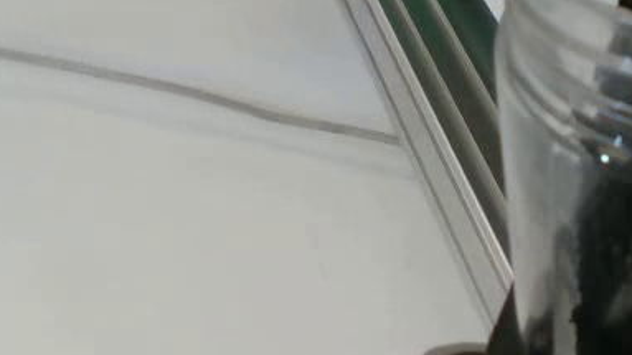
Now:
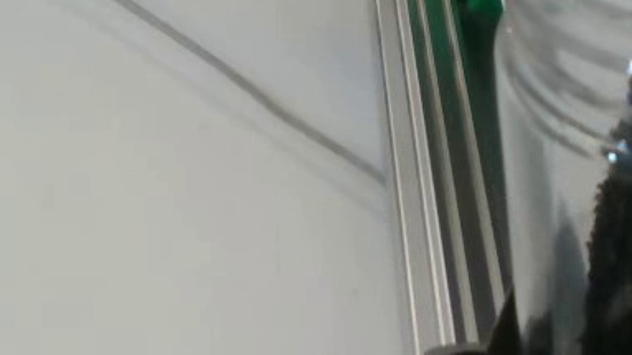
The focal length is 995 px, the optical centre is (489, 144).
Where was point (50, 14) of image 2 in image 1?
[8, 109]
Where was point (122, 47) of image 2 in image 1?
[91, 113]
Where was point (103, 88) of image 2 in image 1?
[85, 161]
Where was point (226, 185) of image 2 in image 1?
[243, 209]
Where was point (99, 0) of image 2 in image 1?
[53, 77]
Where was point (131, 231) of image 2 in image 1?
[161, 291]
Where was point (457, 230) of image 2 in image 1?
[482, 165]
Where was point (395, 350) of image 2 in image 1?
[470, 307]
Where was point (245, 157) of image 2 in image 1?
[252, 174]
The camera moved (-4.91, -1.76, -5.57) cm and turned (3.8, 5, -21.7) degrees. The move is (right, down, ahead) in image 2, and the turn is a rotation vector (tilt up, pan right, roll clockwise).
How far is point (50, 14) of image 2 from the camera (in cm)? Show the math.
Same point in image 1: (8, 109)
Lens distortion: small
With the camera's turn undone = (8, 109) rotated by (-3.8, -5, 21.7) degrees = (-61, -26)
Shift in x = -61 - 50 = -111 px
Pixels from centre = -61 - 489 = -550 px
Depth = (focal length * move right - pixels from centre * move ahead) / shift = (995 * (-4.91) - (-550) * (-5.57)) / (-111) = (-4885.45 - 3063.5) / (-111) = -7948.95 / (-111) = 71.6 cm
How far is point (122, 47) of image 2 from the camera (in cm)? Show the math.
Same point in image 1: (91, 113)
Lens distortion: small
With the camera's turn undone = (91, 113) rotated by (-3.8, -5, 21.7) degrees = (20, 11)
Shift in x = 20 - 122 = -102 px
Pixels from centre = 20 - 489 = -469 px
Depth = (focal length * move right - pixels from centre * move ahead) / shift = (995 * (-4.91) - (-469) * (-5.57)) / (-102) = (-4885.45 - 2612.33) / (-102) = -7497.78 / (-102) = 73.5 cm
